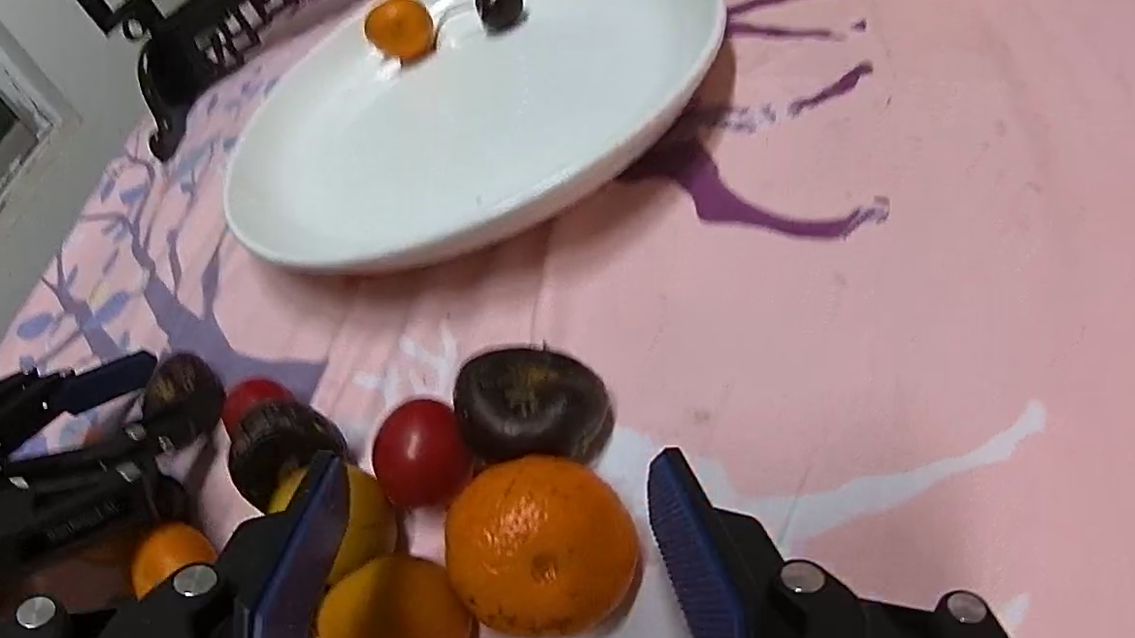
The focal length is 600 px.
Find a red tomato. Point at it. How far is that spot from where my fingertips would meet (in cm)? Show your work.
Where the fingertips would meet: pixel (507, 475), depth ≈ 12.9 cm
Red tomato: pixel (421, 462), depth ≈ 15.6 cm
Forward = object depth − fingertip depth = 15.6 − 12.9 = 2.7 cm
Right of the fingertips ≈ -2.3 cm
Down from the fingertips ≈ 0.4 cm
Straight-line distance = √(forward² + right² + down²) = √(2.7² + (-2.3)² + 0.4²) = 3.6 cm
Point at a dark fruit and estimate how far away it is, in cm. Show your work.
Position in the image: (523, 401)
Edges: (454, 405), (611, 405)
Span in the image = 611 − 454 = 157 px
True span ≈ 4.2 cm
Depth = focal length × true span / span in the image = 600 × 4.2 / 157 = 16.1 cm
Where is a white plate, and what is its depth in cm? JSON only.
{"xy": [367, 164], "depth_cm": 28.3}
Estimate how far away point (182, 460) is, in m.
0.227
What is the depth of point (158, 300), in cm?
30.7
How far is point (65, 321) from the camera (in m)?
0.368
